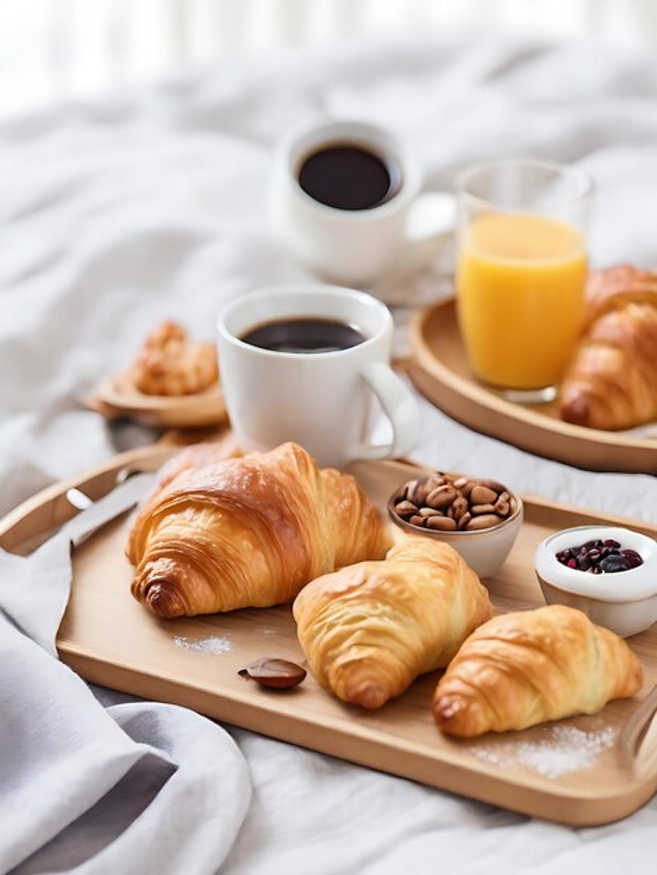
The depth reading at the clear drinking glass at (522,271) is 45.9 inches.
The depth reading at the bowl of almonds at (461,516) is 37.8 inches.
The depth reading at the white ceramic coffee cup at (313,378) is 40.1 inches.
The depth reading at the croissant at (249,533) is 36.7 inches.
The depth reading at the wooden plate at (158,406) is 44.9 inches.
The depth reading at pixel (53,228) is 52.4 inches.
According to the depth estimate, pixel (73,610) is 37.6 inches from the camera.
